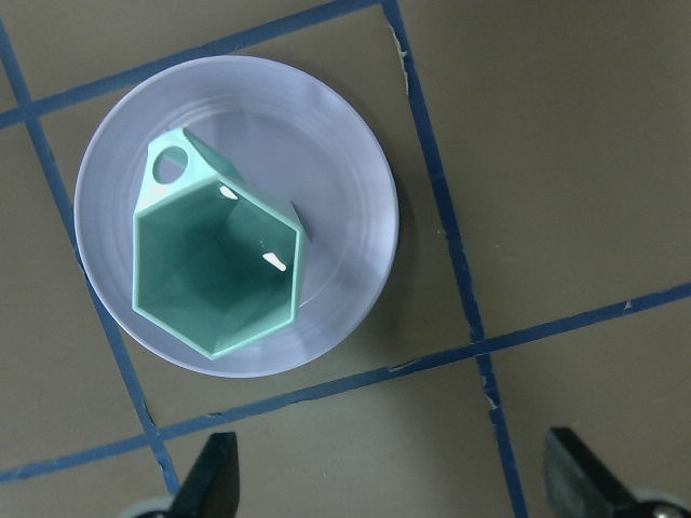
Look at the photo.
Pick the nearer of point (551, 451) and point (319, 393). point (551, 451)
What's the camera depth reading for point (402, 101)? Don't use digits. three hundred eighteen millimetres
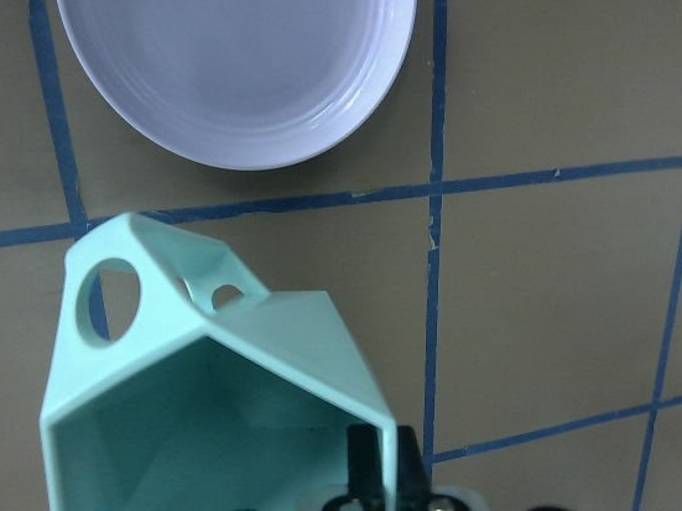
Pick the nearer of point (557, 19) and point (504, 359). point (557, 19)
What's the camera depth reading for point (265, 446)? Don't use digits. two hundred eleven millimetres
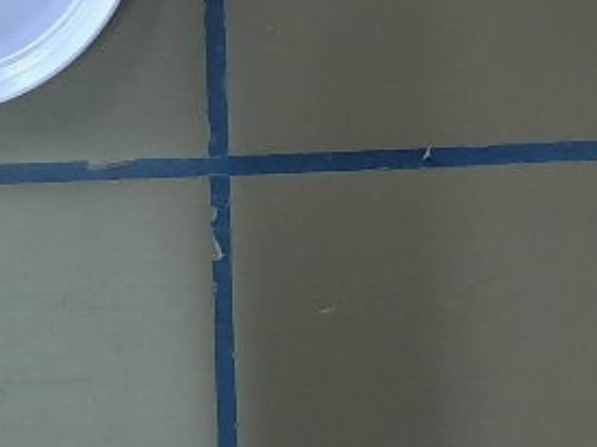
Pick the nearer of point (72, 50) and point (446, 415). point (72, 50)
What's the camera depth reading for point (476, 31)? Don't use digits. four hundred ninety-nine millimetres
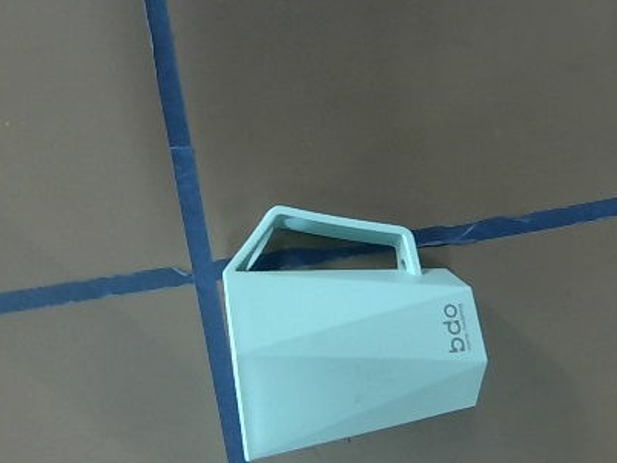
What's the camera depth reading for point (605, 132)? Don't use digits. three hundred fifty-five millimetres
